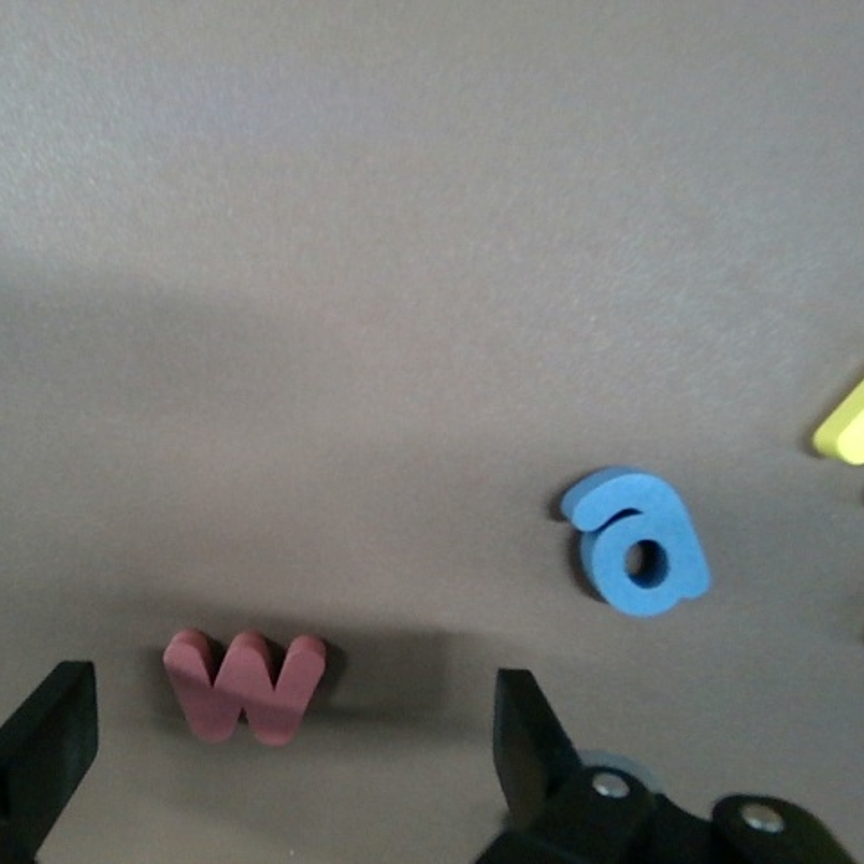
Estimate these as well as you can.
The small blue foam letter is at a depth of 0.150 m.
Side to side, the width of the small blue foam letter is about 0.025 m.
